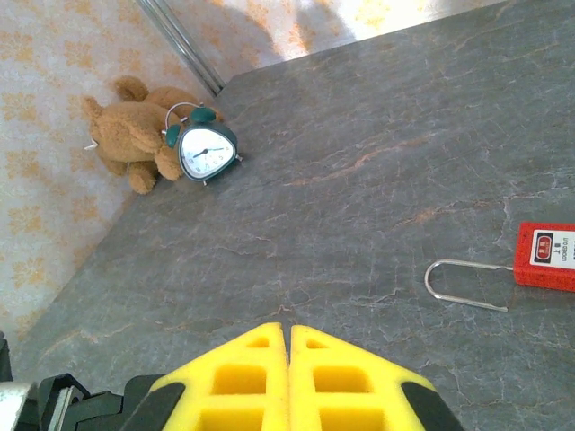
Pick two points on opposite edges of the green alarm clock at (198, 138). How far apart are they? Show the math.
True size ≈ 7.6 cm
Edges: (178, 153), (222, 123)
Apparent size = √((222 - 178)² + (153 - 123)²) = 53 px
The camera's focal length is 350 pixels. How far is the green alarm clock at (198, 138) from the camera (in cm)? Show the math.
Depth = focal length × true size / apparent size = 350 × 7.6 / 53 = 50.2 cm
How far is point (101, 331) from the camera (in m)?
0.444
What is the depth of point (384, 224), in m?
0.322
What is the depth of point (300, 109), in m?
0.539
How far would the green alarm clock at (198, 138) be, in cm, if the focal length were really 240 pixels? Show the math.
Depth = focal length × true size / apparent size = 240 × 7.6 / 53 = 34.4 cm
